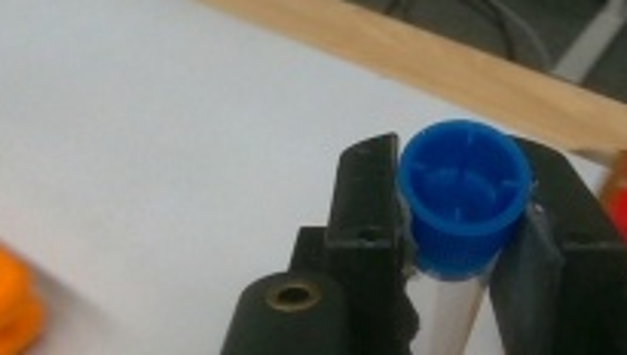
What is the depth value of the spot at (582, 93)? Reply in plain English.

Looks like 47.2 centimetres.

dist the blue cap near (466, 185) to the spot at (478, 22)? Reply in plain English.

That's roughly 171.7 centimetres.

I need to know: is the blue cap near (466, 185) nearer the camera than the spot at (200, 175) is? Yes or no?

Yes

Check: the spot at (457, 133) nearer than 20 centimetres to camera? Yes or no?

Yes

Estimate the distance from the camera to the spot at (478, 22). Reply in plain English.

It's roughly 170.4 centimetres from the lens.

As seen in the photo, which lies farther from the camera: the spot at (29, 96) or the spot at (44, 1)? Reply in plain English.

The spot at (44, 1) sits farther back.

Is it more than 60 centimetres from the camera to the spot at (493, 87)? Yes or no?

No

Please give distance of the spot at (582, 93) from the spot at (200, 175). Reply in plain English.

It comes to 28.2 centimetres.

